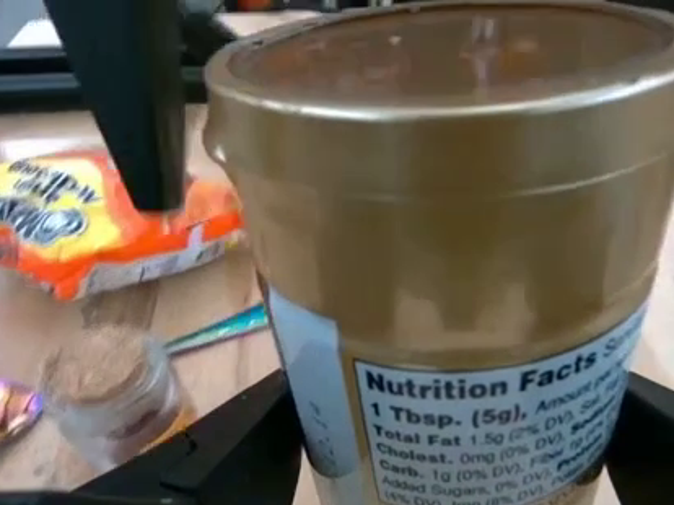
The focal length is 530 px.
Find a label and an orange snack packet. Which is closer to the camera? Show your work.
Label: pixel (476, 450), depth: about 6.7 cm
Orange snack packet: pixel (41, 217), depth: about 22.0 cm
Depths: 6.7 < 22.0
Closer: label
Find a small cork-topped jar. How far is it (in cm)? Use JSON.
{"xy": [118, 398], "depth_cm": 16.5}
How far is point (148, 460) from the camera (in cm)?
6.5
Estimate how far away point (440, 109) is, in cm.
4.3
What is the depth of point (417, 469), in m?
0.070
